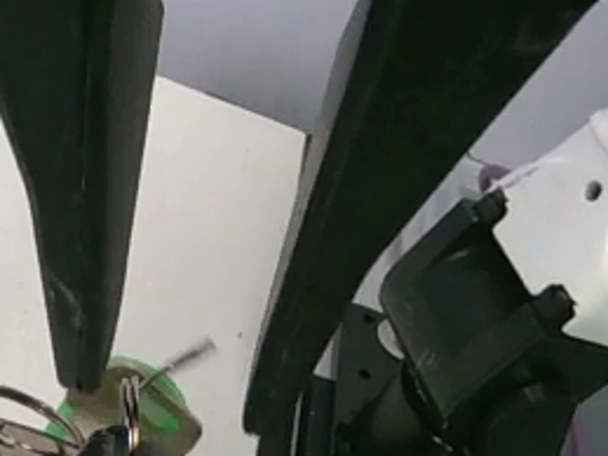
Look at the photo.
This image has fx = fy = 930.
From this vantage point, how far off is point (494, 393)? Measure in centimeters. Its depth is about 34.6 centimeters.
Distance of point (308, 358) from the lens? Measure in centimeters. 12.9 centimeters from the camera.
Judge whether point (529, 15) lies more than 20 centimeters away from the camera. no
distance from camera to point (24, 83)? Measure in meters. Point (24, 83) sits about 0.102 meters away.
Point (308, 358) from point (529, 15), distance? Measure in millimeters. Looks like 56 millimeters.
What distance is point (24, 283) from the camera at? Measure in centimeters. 44.1 centimeters from the camera.
